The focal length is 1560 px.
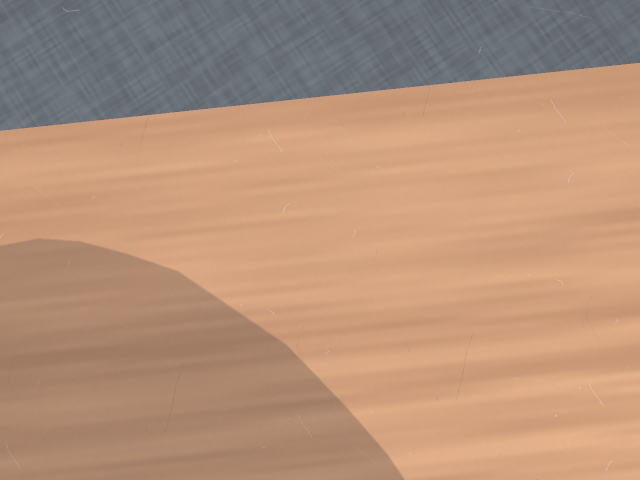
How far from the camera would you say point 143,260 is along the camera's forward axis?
0.289 m

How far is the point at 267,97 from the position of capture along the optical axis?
0.629 meters

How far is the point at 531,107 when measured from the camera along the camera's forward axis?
0.292 meters

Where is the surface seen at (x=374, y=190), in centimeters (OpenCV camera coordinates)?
(1.0, -0.9, 29.0)

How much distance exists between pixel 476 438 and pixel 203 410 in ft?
0.164

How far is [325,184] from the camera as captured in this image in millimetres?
290

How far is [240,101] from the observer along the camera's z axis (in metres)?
0.629

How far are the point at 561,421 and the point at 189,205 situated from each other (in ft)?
0.259

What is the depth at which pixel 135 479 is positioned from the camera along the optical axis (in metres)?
0.282

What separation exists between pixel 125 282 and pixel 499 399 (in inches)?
2.83

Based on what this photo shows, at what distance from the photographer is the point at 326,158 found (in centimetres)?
29.1

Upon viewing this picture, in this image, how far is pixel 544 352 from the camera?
0.934 feet

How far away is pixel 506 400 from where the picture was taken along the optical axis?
11.16 inches

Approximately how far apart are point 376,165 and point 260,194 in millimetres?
22

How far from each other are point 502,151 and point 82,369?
8.8cm

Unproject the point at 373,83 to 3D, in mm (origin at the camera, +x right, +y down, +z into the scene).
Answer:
(22, -63, 629)

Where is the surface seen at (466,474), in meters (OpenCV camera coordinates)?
(0.026, 0.042, 0.282)
